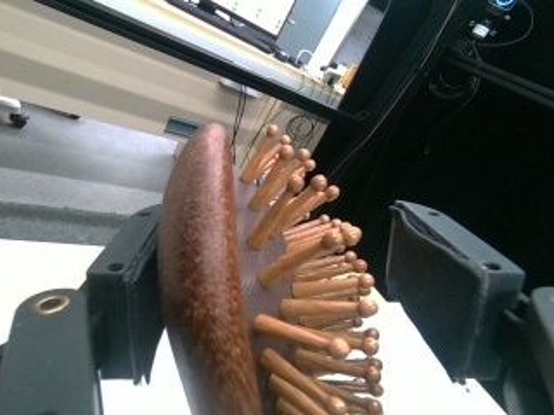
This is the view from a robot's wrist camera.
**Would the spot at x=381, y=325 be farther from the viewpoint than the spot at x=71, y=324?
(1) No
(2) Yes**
2

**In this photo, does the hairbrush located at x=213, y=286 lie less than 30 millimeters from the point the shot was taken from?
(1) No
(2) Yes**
1

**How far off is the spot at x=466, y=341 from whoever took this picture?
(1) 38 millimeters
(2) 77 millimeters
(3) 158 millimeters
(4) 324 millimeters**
2

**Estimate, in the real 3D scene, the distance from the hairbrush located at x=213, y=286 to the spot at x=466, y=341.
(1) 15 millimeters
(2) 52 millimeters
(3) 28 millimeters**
2

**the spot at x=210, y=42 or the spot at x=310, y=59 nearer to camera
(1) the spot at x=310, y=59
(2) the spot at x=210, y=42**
2

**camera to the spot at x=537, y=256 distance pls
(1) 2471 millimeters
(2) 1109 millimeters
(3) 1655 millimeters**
2

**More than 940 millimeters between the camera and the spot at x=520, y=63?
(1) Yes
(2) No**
1

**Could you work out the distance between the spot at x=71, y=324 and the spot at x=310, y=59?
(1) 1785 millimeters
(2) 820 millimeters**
1

